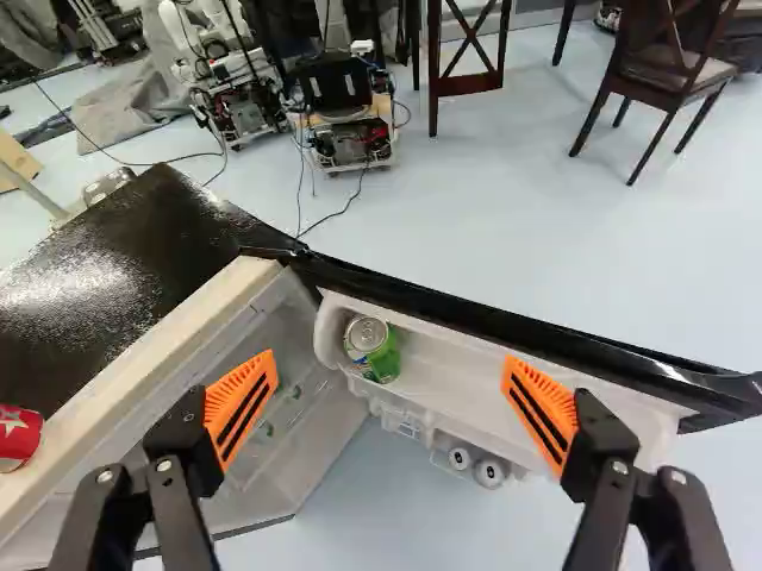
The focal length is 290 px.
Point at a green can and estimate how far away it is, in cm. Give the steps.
Pixel: (369, 336)
Opposite edges: (345, 350), (397, 350)
Span in the image = 397 - 345 = 52 px
Real span ≈ 6.3 cm
Depth = focal length * real span / span in the image = 290 * 6.3 / 52 = 35.1 cm
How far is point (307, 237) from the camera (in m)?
1.550
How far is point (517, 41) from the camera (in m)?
2.582
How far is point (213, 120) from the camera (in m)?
1.926
